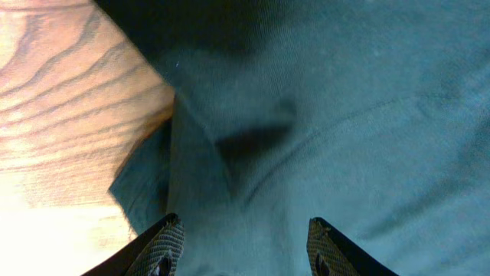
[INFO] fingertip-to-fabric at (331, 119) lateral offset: Right 5 cm
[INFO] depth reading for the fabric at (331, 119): 15 cm
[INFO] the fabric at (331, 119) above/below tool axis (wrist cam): Up 2 cm
